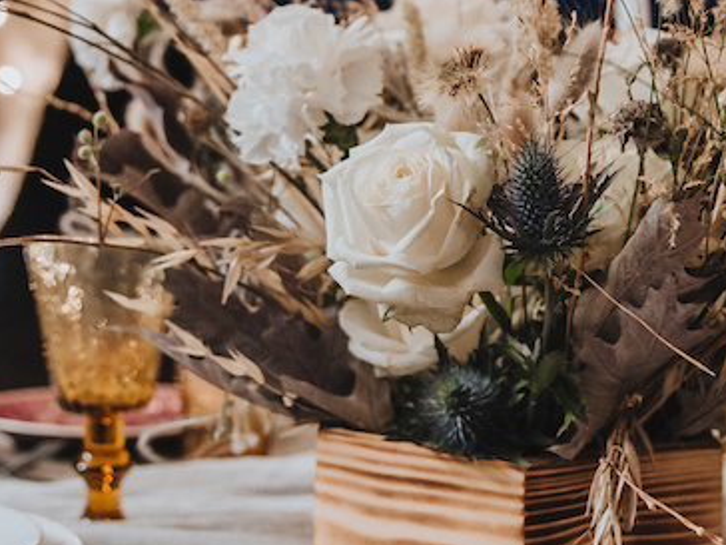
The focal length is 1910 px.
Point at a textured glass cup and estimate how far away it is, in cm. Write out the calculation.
Pixel: (98, 348)
Opposite edges: (90, 244), (112, 518)
Span in the image = √((112 − 90)² + (518 − 244)²) = 275 px
Actual span ≈ 13.8 cm
Distance = focal length × actual span / span in the image = 1910 × 13.8 / 275 = 95.8 cm
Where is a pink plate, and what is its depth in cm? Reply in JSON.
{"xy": [60, 420], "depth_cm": 118.3}
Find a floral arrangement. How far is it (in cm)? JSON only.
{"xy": [565, 124], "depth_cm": 78.0}
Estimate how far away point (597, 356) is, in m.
0.730
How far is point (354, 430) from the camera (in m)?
0.807
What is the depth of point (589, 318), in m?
0.747
